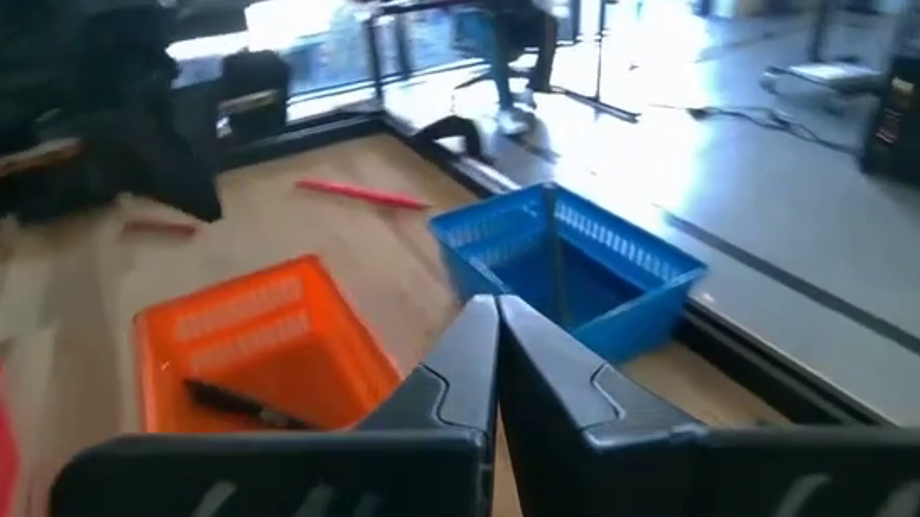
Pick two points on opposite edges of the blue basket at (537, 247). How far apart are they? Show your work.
True span: about 16.8 cm
Opposite edges: (442, 214), (679, 313)
Apparent span = sqrt((679 - 442)^2 + (313 - 214)^2) = 257 px
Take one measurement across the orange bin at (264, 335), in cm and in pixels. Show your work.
True span: about 12.6 cm
Opposite edges: (139, 356), (373, 337)
Apparent span = sqrt((373 - 139)^2 + (356 - 337)^2) = 235 px
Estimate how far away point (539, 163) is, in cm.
262.9
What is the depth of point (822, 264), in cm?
177.8
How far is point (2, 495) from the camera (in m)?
0.265
